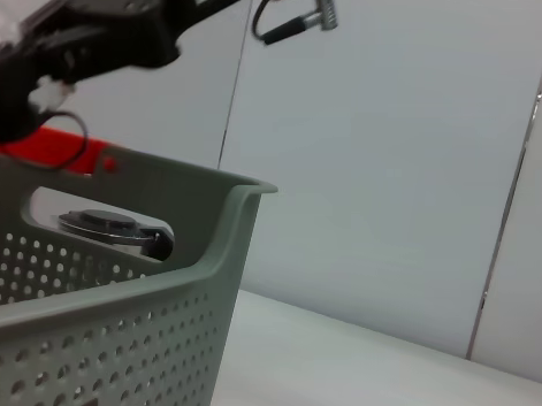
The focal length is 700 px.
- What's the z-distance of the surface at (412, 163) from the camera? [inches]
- 34.2 inches
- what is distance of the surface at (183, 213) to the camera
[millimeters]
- 408 millimeters
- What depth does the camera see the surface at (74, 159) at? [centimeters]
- 44.0 centimeters
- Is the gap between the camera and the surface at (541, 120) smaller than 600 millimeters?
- No
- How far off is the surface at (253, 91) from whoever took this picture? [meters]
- 0.953 meters
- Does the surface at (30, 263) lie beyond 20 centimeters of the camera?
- Yes
